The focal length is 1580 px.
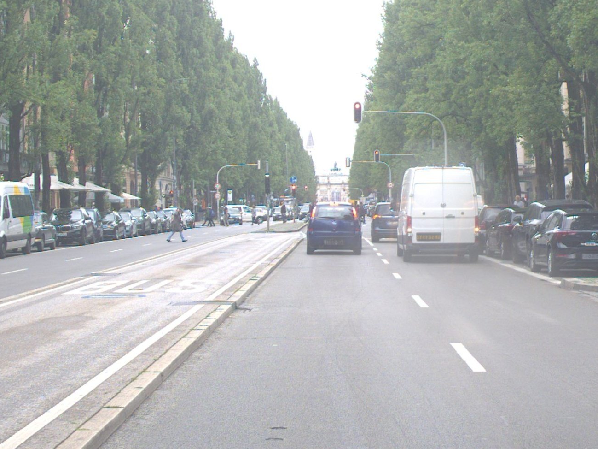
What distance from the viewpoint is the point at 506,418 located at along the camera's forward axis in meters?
11.4

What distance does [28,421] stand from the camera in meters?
10.6

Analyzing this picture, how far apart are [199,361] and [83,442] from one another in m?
5.58

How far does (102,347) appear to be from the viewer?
15807mm

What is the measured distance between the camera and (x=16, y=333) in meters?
17.6

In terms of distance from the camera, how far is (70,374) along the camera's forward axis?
1338cm

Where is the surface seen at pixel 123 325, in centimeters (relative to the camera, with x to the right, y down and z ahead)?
(-205, 117, 1847)

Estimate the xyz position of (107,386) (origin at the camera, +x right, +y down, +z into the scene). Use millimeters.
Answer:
(-1480, 1250, 12272)

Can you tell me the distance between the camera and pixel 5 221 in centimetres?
5144

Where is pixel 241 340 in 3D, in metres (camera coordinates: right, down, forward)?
(-0.63, 1.28, 17.48)

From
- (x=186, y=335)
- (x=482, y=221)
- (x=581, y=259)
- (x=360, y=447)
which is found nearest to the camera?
(x=360, y=447)

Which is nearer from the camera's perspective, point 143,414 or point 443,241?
point 143,414

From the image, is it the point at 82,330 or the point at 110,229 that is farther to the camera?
the point at 110,229

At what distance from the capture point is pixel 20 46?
69.8 m

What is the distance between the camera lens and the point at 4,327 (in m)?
18.5

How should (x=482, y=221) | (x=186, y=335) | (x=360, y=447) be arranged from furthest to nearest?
(x=482, y=221), (x=186, y=335), (x=360, y=447)

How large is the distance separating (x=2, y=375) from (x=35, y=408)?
6.53ft

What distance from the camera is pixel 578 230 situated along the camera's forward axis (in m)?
32.8

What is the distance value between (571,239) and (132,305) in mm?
13674

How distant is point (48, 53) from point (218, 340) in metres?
60.9

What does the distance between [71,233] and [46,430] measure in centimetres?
5824

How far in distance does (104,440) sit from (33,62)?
61.5m
